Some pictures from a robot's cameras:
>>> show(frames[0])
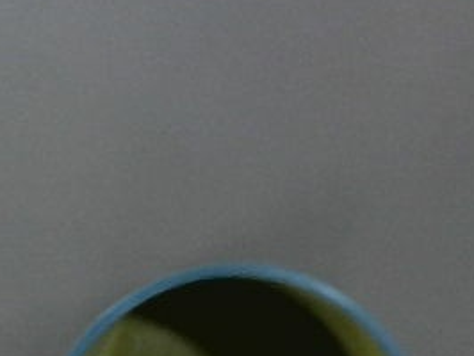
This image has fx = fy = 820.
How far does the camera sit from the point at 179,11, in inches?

11.2 in

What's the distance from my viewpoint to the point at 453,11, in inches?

10.9 in

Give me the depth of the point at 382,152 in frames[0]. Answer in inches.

10.8 in

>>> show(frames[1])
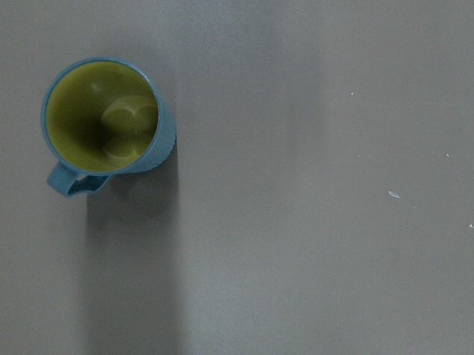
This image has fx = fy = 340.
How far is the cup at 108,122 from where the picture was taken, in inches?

12.9 in

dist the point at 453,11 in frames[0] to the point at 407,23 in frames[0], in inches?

0.6 in

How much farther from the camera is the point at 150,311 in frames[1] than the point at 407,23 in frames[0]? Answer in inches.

2.2 in

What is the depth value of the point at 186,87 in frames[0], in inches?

11.1 in

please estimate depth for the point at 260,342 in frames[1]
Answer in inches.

13.3 in

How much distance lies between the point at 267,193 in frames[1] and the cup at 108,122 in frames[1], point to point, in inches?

6.7 in

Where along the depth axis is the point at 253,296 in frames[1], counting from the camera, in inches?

13.3 in

